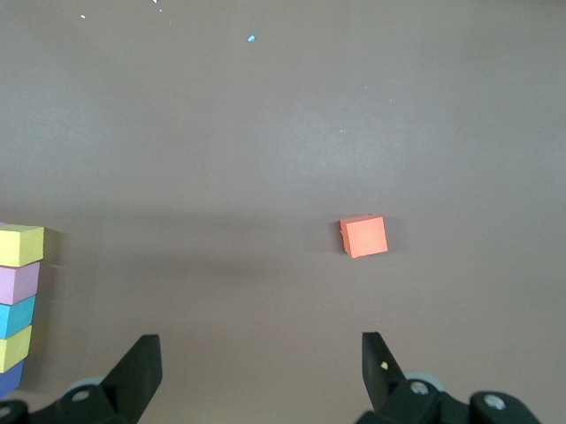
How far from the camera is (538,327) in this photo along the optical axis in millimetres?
645

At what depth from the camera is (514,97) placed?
0.60 metres

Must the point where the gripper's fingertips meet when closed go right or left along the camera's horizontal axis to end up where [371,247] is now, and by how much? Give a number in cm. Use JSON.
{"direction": "right", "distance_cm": 15.4}

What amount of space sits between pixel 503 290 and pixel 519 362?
150 mm

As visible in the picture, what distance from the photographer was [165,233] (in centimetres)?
62.2

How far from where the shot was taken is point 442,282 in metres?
0.64

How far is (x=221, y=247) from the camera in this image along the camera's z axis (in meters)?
0.63

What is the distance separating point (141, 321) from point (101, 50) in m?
0.49

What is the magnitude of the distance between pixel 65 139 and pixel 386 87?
57.6 centimetres

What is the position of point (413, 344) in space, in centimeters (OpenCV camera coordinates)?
(24.4, 24.9, 64.8)

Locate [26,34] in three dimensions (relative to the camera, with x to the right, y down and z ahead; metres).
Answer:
(-0.444, -0.308, 0.583)

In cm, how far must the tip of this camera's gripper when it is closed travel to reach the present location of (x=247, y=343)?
52.0

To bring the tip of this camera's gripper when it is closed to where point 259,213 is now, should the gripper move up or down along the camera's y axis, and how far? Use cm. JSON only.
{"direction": "up", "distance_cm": 6.0}

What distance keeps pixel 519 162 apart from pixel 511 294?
24.7cm

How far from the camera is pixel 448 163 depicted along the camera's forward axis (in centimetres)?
61.1

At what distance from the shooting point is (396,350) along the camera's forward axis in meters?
0.65

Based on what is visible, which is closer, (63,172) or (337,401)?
(63,172)

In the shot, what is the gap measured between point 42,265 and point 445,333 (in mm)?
765

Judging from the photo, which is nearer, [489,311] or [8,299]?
[8,299]

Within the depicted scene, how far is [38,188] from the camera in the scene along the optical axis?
0.61 meters

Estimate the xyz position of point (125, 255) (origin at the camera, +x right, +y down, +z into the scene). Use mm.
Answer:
(-294, 78, 626)

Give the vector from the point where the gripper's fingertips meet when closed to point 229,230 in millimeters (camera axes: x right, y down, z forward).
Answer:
(-90, -29, 458)

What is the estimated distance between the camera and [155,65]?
23.22 inches

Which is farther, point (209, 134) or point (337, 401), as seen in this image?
point (337, 401)

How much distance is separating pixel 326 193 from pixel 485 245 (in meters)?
0.31
